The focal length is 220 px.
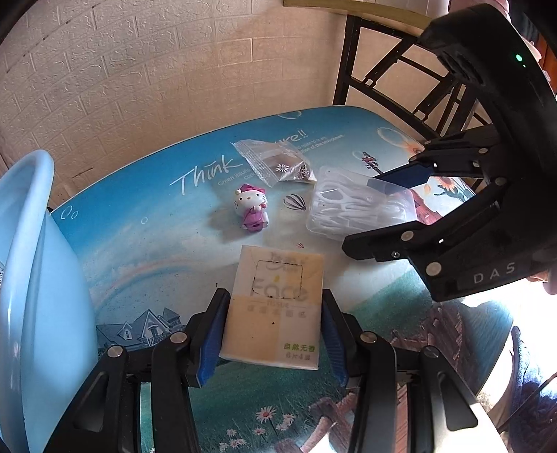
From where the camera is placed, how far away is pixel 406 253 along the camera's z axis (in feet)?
0.321

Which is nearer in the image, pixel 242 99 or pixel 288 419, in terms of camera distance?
pixel 288 419

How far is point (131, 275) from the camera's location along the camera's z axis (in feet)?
0.438

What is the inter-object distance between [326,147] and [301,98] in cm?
59.5

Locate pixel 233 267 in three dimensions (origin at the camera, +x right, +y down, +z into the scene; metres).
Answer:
(-0.029, 0.027, 0.141)

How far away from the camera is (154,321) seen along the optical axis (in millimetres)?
115

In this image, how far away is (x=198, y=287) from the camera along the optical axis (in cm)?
13.2

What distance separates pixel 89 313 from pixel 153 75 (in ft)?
1.978

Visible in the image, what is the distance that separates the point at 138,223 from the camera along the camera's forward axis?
6.35 inches

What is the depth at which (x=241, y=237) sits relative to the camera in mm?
155

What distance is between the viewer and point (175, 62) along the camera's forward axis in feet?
1.397

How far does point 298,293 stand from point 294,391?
56mm

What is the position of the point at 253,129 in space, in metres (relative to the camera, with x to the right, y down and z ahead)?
(-0.030, -0.117, 0.248)

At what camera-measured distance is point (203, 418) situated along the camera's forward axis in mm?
83

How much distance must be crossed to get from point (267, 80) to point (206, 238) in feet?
2.108

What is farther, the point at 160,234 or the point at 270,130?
the point at 270,130

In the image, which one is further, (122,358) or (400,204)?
(400,204)

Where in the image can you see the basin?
(24,282)
